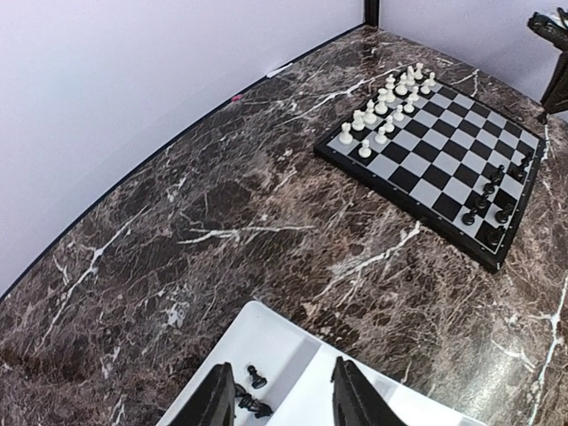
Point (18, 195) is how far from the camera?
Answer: Looks like 346 mm.
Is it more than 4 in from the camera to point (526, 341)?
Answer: yep
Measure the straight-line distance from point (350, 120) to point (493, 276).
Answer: 285 mm or so.
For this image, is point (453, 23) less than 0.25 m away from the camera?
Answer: nope
